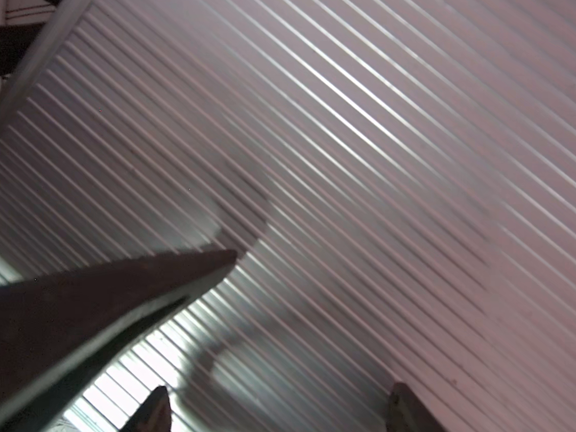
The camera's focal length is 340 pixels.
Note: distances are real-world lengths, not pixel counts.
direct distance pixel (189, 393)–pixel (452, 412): 7.8cm
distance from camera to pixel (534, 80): 9.6cm
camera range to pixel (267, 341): 10.4cm
